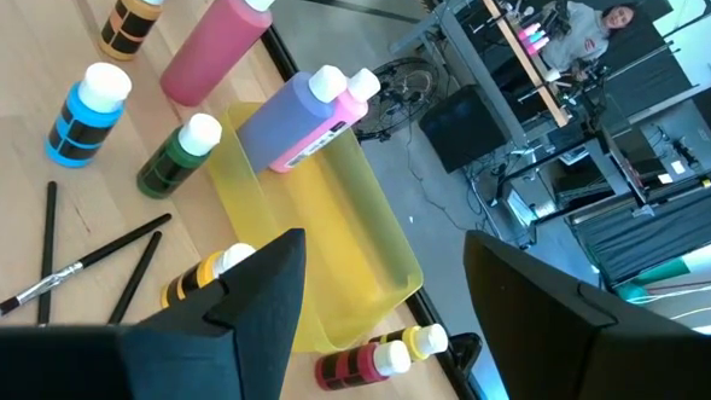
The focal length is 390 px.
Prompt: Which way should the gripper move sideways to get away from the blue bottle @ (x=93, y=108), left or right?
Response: right

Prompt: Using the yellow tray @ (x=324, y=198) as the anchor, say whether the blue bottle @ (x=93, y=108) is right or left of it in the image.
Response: left

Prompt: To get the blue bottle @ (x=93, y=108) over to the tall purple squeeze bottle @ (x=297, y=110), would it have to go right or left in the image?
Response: right

